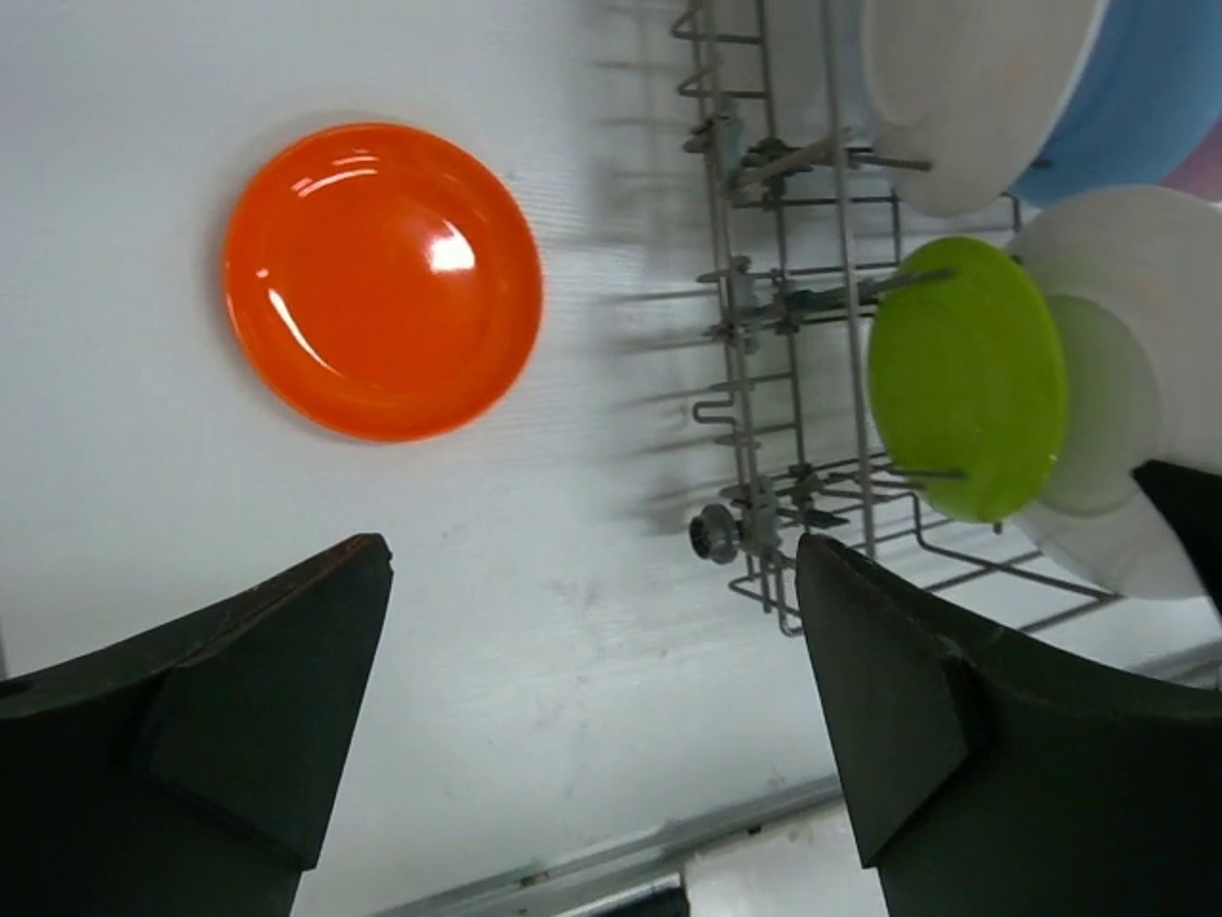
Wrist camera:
Width of the orange plate please.
Options: 0.232 m | 0.151 m
0.151 m
Quick one: depth of the orange plate?
Options: 0.365 m | 0.755 m | 0.525 m
0.365 m
